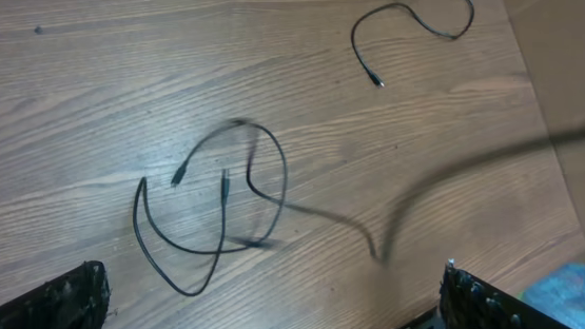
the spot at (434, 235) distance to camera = 63.2 cm
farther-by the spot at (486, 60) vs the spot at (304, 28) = 16.4 cm
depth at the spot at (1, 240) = 39.0 cm
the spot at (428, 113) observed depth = 66.6 cm
